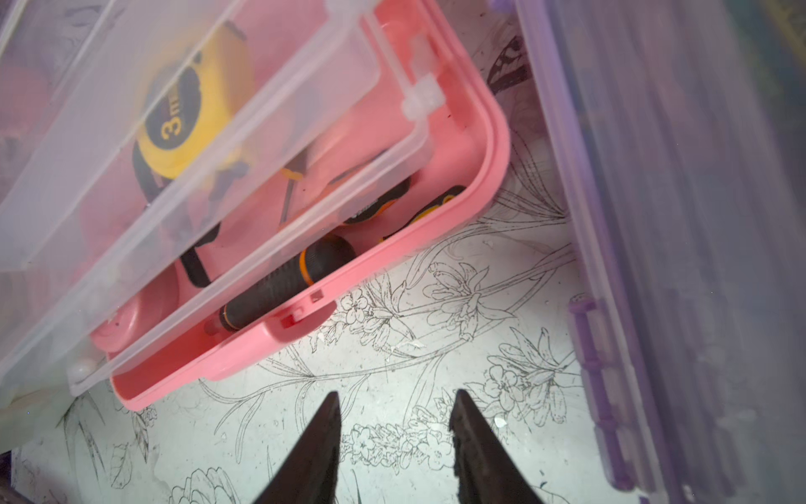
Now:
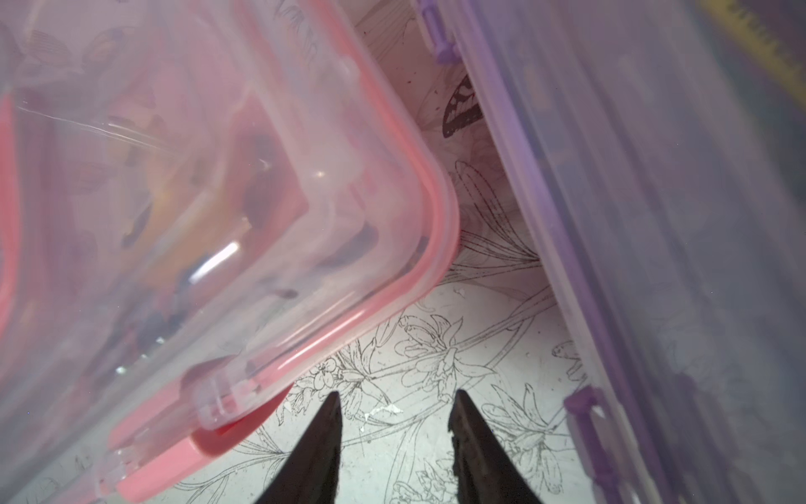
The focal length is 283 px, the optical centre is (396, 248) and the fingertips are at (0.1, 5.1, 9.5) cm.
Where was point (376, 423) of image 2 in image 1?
[400, 355]
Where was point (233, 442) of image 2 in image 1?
[291, 340]
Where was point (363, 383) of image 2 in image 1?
[391, 320]
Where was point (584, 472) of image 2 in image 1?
[589, 413]
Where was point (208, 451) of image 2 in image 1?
[277, 337]
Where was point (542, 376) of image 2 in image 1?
[558, 322]
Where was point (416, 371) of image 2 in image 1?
[441, 312]
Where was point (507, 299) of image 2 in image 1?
[532, 251]
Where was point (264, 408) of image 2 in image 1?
[314, 319]
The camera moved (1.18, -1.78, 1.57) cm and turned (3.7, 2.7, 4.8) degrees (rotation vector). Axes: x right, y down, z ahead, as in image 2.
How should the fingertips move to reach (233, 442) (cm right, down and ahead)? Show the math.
In image 1: (291, 340)
Lens distortion: small
Without the rotation = (291, 340) rotated by (-3.7, -2.7, -4.8) degrees = (282, 372)
Disparity in y = 372 - 442 = -70 px
Pixels from centre = 372 - 248 = 124 px
Depth = (focal length * move down - pixels from centre * move ahead) / disparity = (283 * (-1.78) - 124 * 1.57) / (-70) = (-503.74 - 194.68) / (-70) = -698.42 / (-70) = 10.0 cm
Right of the camera: about -5.7 cm
Down from the camera: about 6.4 cm
From the fingertips = (right, down, depth) - fingertips = (-5.7, 6.4, 10.0) - (0.1, 5.1, 9.5) = (-5.8, 1.3, 0.5) cm
Would closing now pinch that exact spot? no
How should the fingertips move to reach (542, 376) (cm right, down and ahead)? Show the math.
In image 1: (558, 322)
Lens distortion: small
Without the rotation = (558, 322) rotated by (-3.7, -2.7, -4.8) degrees = (550, 326)
Disparity in y = 326 - 376 = -50 px
Pixels from centre = 326 - 248 = 78 px
Depth = (focal length * move down - pixels from centre * move ahead) / disparity = (283 * (-1.78) - 78 * 1.57) / (-50) = (-503.74 - 122.46) / (-50) = -626.2 / (-50) = 12.5 cm
Right of the camera: about 6.5 cm
Down from the camera: about 5.3 cm
From the fingertips = (right, down, depth) - fingertips = (6.5, 5.3, 12.5) - (0.1, 5.1, 9.5) = (6.4, 0.2, 3.0) cm
Would closing now pinch that exact spot? no
